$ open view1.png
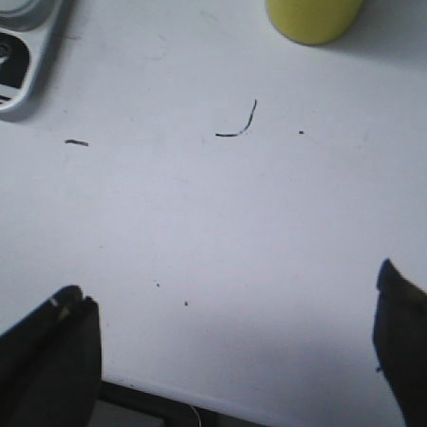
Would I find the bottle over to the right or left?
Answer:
right
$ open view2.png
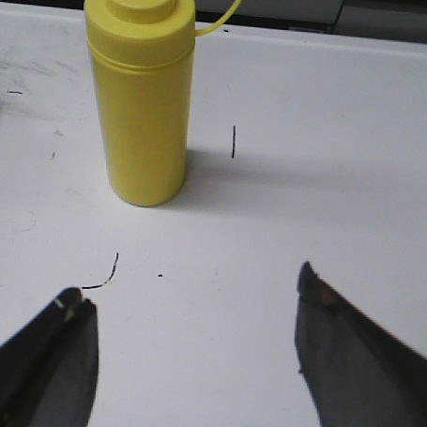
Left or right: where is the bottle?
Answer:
left
